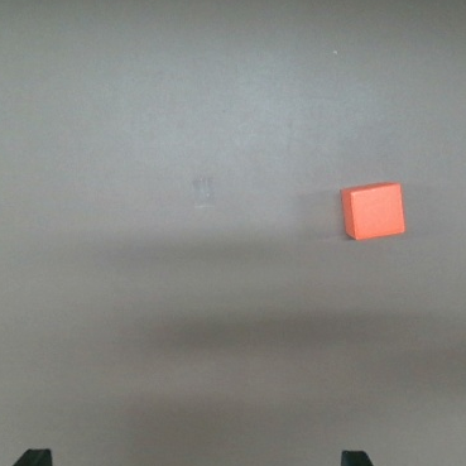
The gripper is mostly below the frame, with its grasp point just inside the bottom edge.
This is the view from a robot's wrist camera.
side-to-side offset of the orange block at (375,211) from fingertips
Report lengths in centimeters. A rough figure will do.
15 cm to the right

